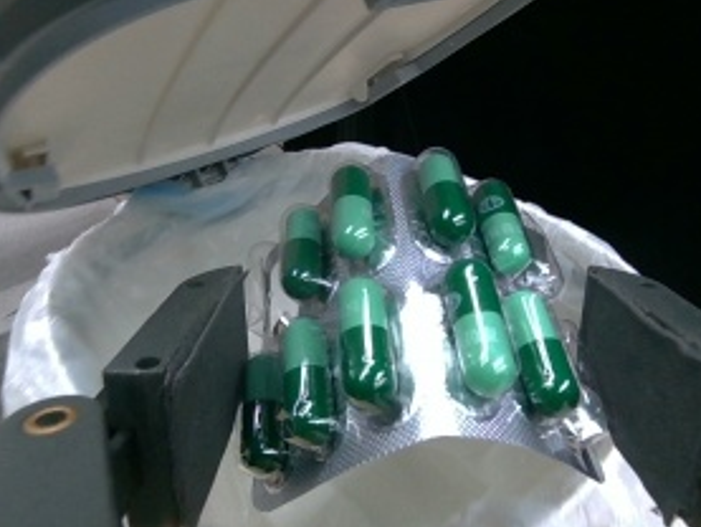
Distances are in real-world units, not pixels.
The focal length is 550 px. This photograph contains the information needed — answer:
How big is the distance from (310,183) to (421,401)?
215 mm

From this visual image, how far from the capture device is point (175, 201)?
0.246 m

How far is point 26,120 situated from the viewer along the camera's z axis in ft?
0.485

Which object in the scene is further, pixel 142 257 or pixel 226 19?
pixel 142 257

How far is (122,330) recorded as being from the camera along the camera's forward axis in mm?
216

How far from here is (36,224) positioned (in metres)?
1.890

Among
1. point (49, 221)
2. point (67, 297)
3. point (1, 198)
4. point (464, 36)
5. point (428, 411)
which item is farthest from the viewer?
point (49, 221)

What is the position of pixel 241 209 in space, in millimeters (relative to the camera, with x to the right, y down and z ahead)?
(-51, -26, 263)

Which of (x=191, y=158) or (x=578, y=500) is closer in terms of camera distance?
(x=578, y=500)

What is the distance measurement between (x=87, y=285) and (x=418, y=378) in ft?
0.560

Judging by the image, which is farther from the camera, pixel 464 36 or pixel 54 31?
pixel 464 36

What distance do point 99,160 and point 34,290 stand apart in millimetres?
52

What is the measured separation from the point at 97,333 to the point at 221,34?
116mm

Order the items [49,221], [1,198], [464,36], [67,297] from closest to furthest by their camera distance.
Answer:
[1,198] < [67,297] < [464,36] < [49,221]

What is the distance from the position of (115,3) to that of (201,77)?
7.6cm

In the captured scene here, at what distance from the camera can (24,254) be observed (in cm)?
174.7

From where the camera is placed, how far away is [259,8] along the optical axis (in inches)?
5.87

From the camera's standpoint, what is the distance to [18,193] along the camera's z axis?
169mm

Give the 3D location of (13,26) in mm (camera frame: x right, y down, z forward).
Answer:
(-60, -43, 100)

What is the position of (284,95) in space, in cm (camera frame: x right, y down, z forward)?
(-2.7, -7.0, 23.0)

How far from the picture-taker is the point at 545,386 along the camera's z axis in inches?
3.11

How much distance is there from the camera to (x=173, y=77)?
16.5cm
